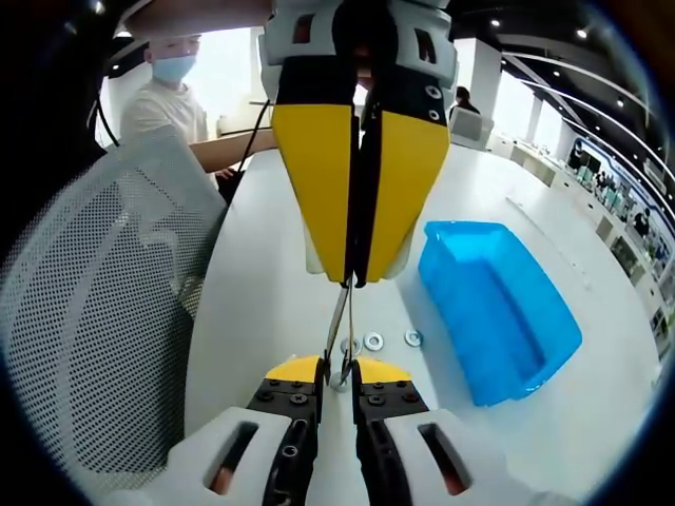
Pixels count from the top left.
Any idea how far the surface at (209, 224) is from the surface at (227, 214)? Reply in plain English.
distance from the surface at (209, 224) to the surface at (227, 214) is roughly 0.03 m
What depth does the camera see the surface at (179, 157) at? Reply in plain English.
From the lens, the surface at (179, 157) is about 0.21 m away.
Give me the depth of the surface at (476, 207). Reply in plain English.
In this image, the depth of the surface at (476, 207) is roughly 0.34 m.
